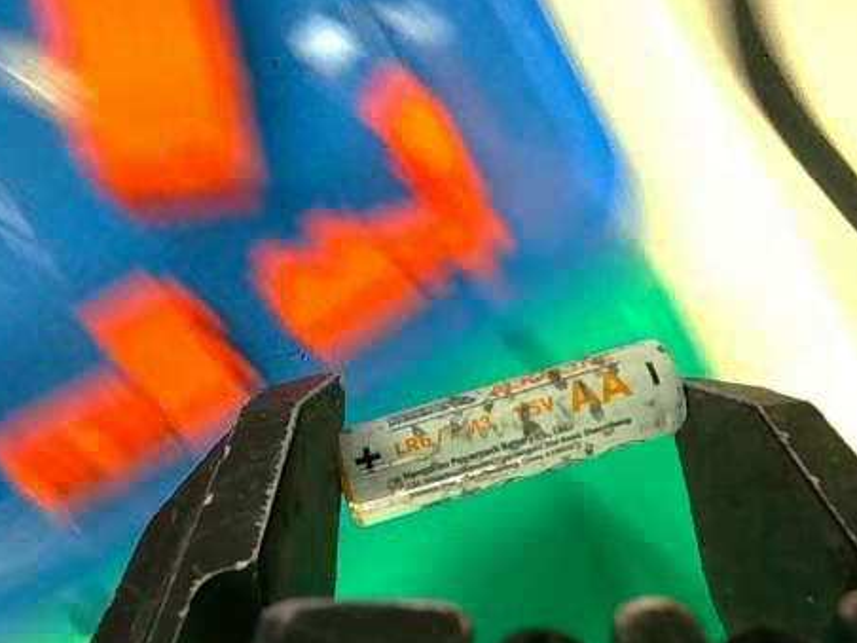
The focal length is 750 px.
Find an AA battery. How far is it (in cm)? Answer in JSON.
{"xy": [510, 433], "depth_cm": 9.8}
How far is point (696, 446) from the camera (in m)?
0.10
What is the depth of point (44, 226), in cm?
16.5
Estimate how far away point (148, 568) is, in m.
0.06
